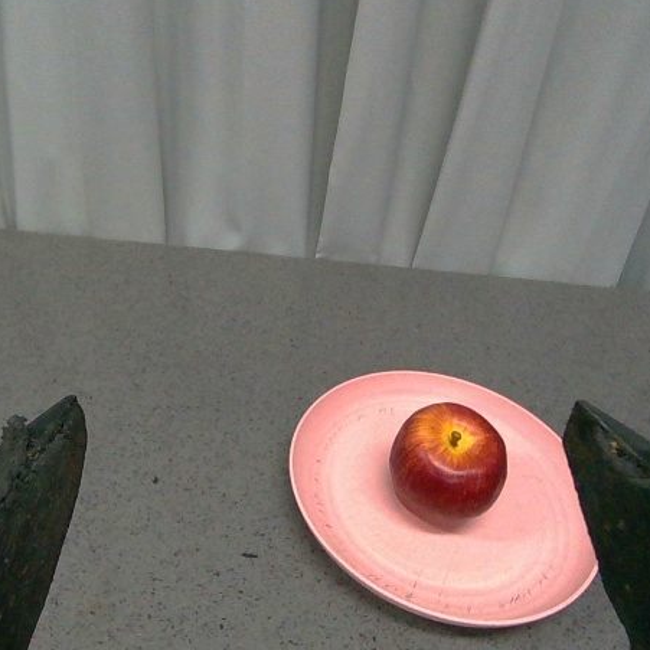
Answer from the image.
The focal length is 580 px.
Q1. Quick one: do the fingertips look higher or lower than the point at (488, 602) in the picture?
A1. Higher.

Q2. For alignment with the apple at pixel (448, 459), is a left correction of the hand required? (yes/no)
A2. No.

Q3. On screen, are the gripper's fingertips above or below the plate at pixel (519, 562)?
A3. Above.

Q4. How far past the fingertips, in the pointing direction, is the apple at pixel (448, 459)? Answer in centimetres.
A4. Approximately 20.2 cm.

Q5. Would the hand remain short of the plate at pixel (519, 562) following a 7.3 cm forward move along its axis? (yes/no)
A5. Yes.

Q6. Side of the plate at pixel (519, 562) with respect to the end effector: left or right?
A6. Right.

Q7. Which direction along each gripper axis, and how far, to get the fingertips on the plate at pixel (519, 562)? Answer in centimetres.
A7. 16.4 cm right, 27.8 cm down, 17.5 cm forward.

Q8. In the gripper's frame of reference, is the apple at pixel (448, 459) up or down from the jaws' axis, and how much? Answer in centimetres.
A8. 20.8 cm down.

